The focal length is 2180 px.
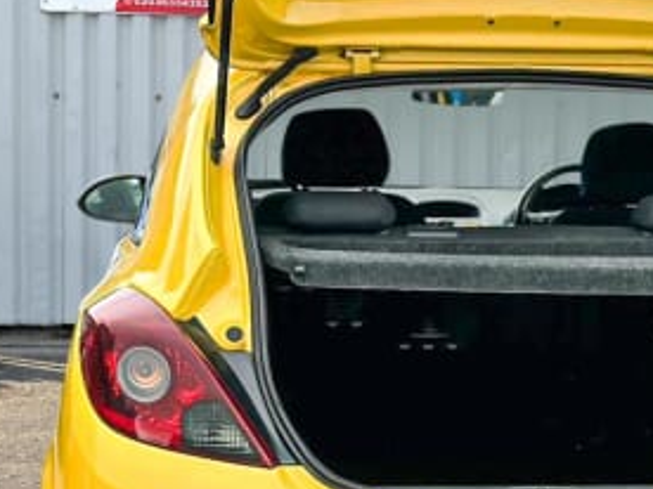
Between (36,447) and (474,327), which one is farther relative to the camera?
(36,447)

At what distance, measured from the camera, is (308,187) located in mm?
5142

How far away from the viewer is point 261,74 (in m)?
4.48

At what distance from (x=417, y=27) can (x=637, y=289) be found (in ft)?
2.25

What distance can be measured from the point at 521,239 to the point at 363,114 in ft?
2.31

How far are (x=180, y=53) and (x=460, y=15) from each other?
7.01 m

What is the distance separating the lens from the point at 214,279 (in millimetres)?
4065

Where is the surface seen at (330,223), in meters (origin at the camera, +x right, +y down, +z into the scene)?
(0.01, -0.04, 4.57)

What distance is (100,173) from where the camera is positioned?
11.4 m

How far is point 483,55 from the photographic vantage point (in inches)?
172

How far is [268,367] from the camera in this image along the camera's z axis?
3981 mm

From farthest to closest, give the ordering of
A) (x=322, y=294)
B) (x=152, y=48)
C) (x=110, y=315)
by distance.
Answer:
(x=152, y=48), (x=322, y=294), (x=110, y=315)

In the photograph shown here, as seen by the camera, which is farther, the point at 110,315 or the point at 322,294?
the point at 322,294

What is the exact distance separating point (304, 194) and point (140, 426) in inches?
36.9

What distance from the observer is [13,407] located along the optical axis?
373 inches

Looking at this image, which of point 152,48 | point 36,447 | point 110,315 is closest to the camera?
point 110,315

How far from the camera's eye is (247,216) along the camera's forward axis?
4214 millimetres

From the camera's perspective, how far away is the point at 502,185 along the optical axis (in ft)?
36.2

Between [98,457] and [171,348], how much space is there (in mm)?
234

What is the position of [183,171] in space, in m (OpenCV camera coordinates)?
(-0.28, -0.14, 4.33)

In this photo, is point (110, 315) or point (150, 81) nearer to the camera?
point (110, 315)

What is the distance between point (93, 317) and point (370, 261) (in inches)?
22.3

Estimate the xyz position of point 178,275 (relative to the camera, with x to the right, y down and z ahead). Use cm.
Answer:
(-27, 6, 407)
